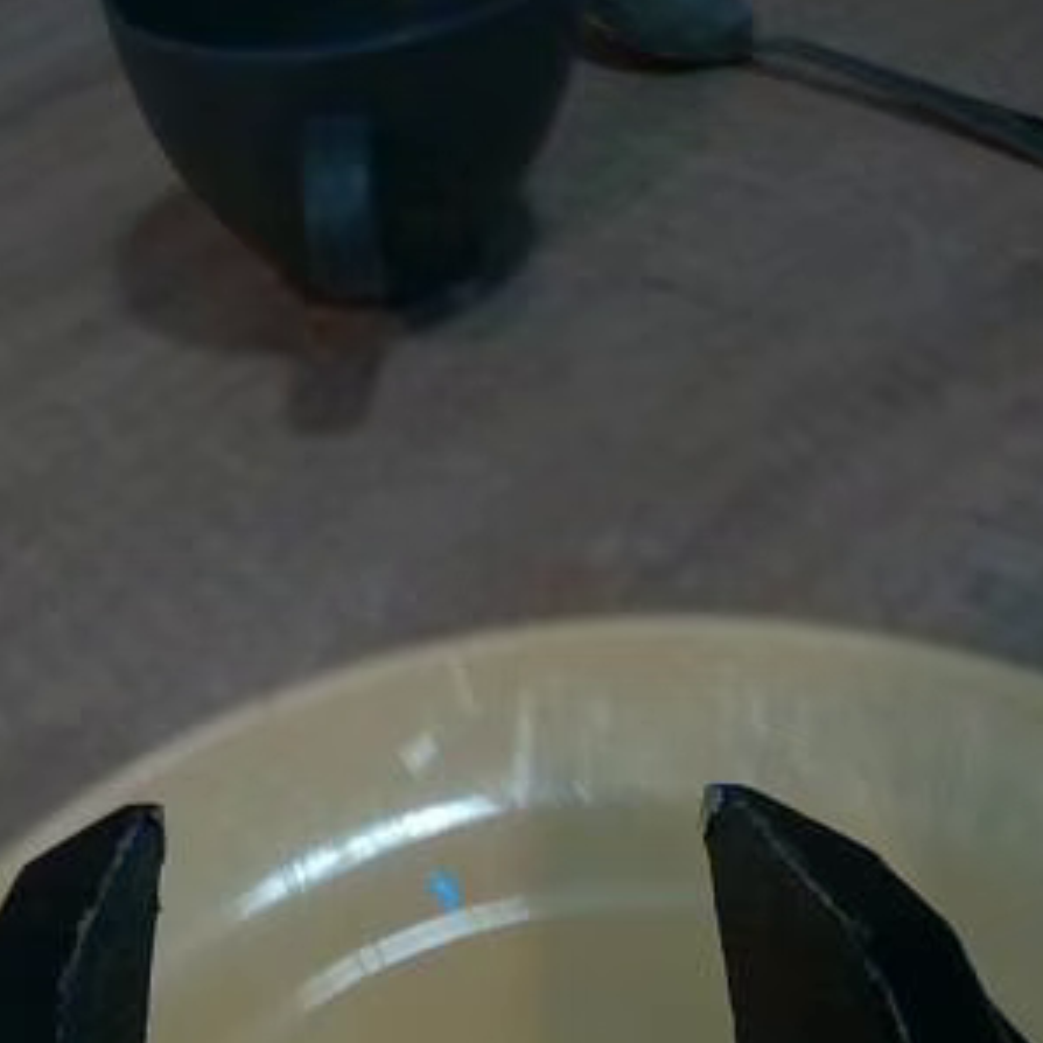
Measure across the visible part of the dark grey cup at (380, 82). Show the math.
Physical size ~ 8.2 cm
Edge pixels: (131, 82), (565, 82)
Apparent size = 565 - 131 = 434 px
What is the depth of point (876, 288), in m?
0.28
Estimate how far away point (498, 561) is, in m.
0.24
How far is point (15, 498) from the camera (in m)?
0.28
